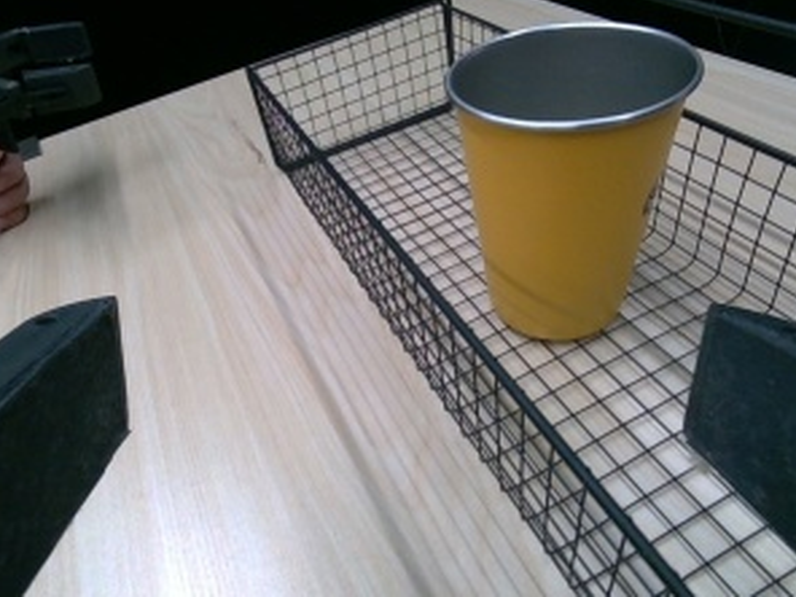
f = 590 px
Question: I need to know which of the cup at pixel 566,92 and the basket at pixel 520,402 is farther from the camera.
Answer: the cup

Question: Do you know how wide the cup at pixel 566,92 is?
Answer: About 7.1 centimetres, judging by the image.

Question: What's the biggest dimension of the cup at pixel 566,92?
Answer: Probably 12.2 centimetres.

